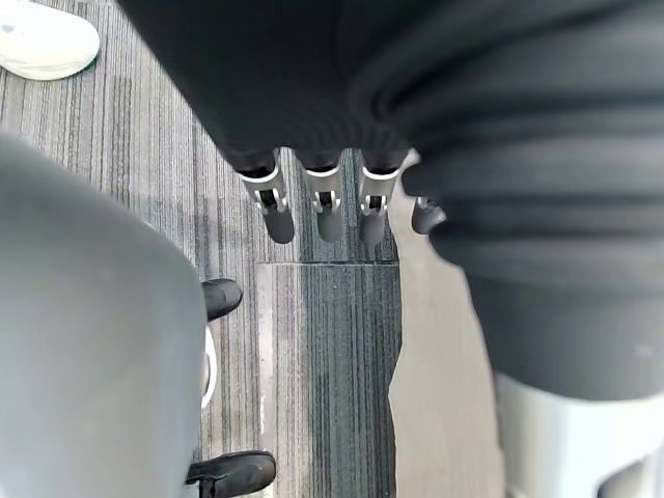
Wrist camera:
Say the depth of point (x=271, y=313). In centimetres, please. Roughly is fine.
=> 57 cm
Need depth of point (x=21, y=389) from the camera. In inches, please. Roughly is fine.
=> 5 in
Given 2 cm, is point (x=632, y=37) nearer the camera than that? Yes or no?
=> no
